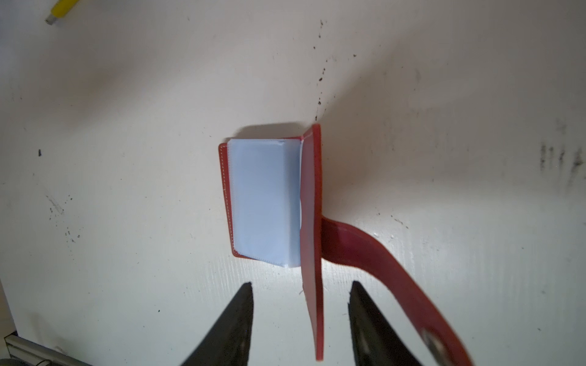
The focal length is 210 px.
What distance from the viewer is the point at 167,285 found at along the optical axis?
0.802 feet

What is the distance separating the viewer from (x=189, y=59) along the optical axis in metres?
0.189

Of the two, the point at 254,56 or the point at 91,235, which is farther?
the point at 91,235

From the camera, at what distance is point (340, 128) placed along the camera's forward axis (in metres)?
0.156

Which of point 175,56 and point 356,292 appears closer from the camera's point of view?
point 356,292

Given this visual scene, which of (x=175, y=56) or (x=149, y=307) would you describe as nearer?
(x=175, y=56)

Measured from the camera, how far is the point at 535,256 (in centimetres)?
12.9

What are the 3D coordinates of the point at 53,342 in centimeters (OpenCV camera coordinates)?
(-44.3, 27.6, 37.3)

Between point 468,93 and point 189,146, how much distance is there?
228mm

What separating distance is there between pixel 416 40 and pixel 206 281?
273 mm

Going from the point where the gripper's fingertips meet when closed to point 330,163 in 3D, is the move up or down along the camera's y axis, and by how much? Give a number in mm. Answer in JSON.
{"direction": "up", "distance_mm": 63}

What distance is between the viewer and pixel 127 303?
277 millimetres

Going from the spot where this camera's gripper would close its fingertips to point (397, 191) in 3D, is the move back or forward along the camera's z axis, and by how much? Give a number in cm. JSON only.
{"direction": "forward", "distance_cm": 5.5}

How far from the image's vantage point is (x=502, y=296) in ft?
0.452

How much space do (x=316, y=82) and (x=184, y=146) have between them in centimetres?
14.2

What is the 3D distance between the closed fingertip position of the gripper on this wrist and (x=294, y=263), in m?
0.079

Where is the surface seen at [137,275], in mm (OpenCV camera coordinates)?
(-205, 115, 261)

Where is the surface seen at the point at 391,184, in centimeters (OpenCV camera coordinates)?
(6.8, 0.3, 15.0)

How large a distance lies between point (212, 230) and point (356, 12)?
213 mm

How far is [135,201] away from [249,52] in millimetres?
208

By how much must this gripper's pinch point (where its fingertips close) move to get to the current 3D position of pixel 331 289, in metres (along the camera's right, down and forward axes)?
(0.029, 0.039, 0.084)

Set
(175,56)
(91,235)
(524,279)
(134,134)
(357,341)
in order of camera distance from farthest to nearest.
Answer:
(91,235)
(134,134)
(175,56)
(524,279)
(357,341)

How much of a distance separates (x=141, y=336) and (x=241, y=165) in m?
0.287

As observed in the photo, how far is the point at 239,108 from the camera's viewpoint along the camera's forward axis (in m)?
0.179

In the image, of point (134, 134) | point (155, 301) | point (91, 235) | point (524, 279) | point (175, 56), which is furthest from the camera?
point (91, 235)

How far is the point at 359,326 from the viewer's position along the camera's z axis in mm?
79

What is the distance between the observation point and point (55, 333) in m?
0.366
